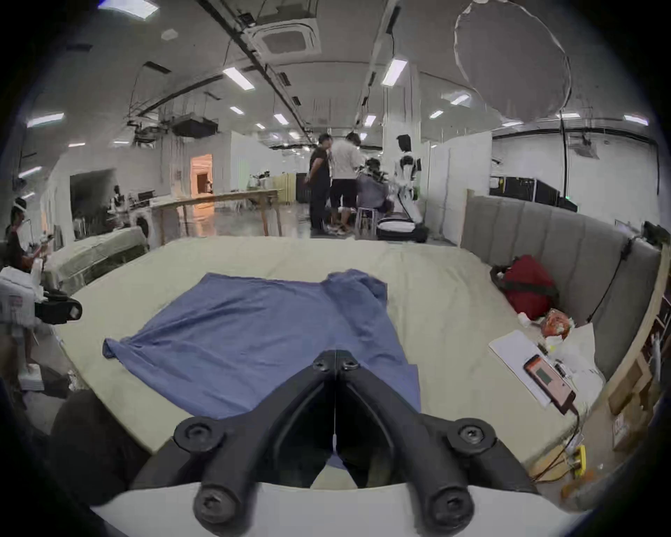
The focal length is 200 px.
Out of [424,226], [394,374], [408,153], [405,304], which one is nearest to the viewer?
[394,374]

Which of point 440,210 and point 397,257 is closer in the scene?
point 397,257

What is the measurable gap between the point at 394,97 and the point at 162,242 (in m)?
6.728

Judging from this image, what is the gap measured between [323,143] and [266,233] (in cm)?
180.7

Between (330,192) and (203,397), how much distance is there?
313.4 centimetres

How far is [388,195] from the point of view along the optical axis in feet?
10.064

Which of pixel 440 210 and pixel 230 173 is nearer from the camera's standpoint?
pixel 440 210

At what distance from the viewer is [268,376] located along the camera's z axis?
0.972 feet

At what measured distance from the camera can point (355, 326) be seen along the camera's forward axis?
42.6 centimetres

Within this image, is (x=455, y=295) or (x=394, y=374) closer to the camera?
(x=394, y=374)

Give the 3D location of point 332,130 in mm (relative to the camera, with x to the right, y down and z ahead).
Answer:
(-116, -5819, 7087)

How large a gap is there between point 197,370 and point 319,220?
9.970 ft

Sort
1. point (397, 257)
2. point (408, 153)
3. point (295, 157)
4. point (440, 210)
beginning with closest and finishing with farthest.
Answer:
point (397, 257) < point (408, 153) < point (440, 210) < point (295, 157)

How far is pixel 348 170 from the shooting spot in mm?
2726

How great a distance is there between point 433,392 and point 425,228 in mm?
2521

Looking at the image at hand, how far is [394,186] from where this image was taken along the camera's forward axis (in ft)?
7.948

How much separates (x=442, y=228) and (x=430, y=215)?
540 mm

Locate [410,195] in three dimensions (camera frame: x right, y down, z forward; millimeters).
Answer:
(992, -980, 2411)

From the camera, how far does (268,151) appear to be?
23.058ft

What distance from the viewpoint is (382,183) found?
2.841 meters

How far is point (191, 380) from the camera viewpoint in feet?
0.835

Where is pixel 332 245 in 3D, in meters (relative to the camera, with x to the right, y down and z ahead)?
(-0.018, -0.122, 1.039)

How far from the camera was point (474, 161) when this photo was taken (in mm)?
2085
